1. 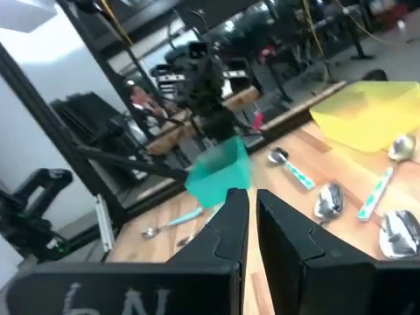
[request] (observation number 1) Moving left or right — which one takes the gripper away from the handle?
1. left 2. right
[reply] 1
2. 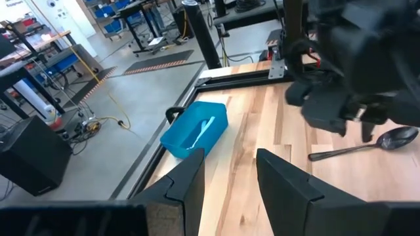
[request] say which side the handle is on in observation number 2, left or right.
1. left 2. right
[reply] 2
